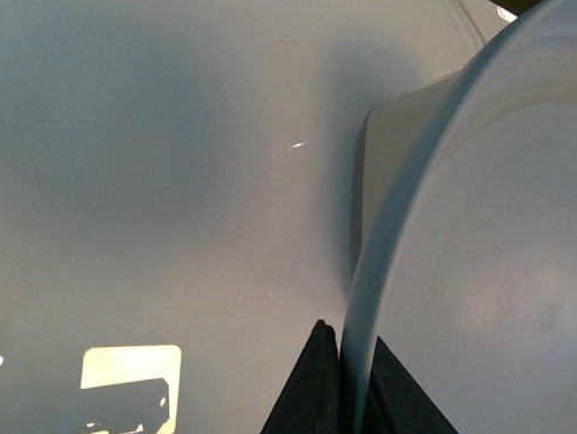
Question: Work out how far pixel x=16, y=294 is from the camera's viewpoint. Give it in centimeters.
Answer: ~33.2 cm

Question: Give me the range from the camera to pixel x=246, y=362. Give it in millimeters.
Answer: ~422 mm

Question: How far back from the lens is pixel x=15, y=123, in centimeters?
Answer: ~34.5 cm

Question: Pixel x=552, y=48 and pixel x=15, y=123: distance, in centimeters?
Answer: ~34.9 cm

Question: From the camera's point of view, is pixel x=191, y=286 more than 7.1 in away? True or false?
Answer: true

